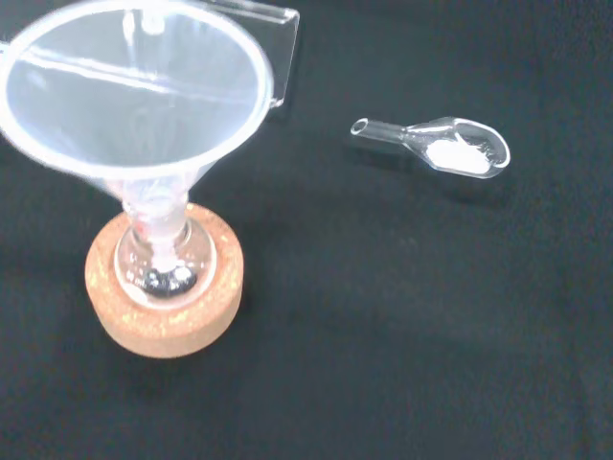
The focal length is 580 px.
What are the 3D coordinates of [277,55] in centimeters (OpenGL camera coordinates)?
(-2.4, 13.2, -44.2)

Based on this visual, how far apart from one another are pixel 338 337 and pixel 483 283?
0.325 feet

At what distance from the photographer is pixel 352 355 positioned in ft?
1.075

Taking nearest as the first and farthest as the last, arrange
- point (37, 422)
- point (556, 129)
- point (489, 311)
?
point (37, 422)
point (489, 311)
point (556, 129)

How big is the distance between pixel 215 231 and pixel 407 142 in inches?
6.43

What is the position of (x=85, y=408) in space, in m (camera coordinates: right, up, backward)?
(-0.112, -0.089, -0.297)

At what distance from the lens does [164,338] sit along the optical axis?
0.290 m

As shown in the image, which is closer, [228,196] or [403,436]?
[403,436]

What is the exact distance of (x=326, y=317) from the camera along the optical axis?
13.28 inches

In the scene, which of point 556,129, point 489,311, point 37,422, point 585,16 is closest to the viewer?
point 37,422

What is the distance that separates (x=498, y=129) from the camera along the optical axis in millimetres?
429

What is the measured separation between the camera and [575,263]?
37.6cm

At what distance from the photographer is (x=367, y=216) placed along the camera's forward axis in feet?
1.236

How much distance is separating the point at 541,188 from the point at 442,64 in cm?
12.6

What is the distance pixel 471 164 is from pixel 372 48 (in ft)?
0.416

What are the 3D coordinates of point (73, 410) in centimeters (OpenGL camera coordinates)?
(-11.8, -9.0, -29.5)

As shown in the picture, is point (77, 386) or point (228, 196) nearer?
point (77, 386)

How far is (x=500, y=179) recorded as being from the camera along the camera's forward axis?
40.5 cm

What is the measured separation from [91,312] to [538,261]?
0.889 feet

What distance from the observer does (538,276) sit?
36.8 centimetres

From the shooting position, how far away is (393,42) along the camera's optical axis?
0.464 meters

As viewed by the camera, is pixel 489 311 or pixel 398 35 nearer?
pixel 489 311

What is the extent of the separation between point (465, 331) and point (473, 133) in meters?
0.149
